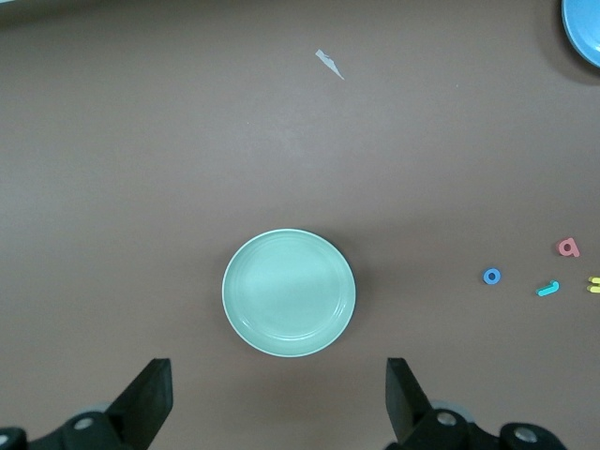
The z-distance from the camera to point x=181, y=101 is 0.523 m.
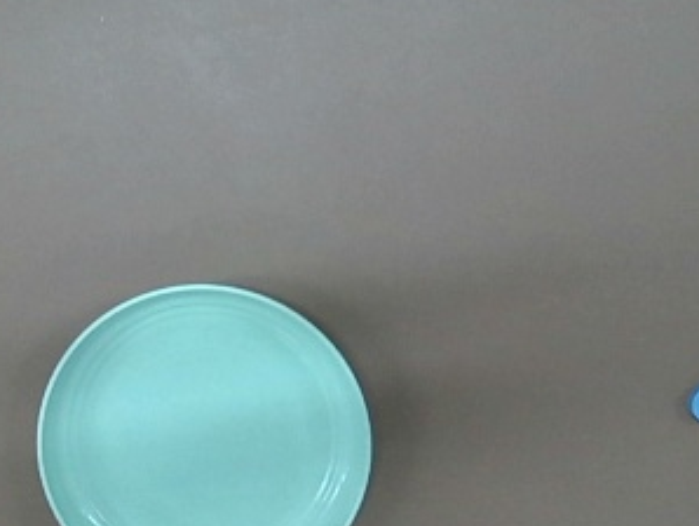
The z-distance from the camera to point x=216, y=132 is 0.530 m.
